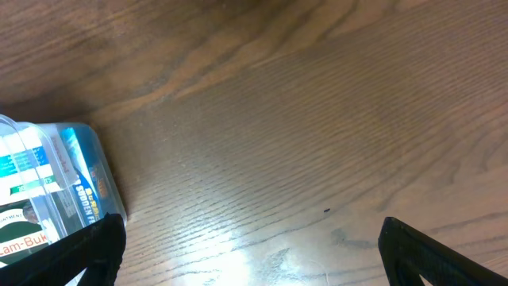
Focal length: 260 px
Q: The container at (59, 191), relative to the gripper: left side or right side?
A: left
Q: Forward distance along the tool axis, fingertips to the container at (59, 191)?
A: 89 millimetres
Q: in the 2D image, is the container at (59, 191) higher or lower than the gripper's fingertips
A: higher
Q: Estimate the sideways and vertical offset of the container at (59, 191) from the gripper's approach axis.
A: left 148 millimetres and down 45 millimetres
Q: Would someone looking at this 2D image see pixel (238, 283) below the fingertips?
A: yes
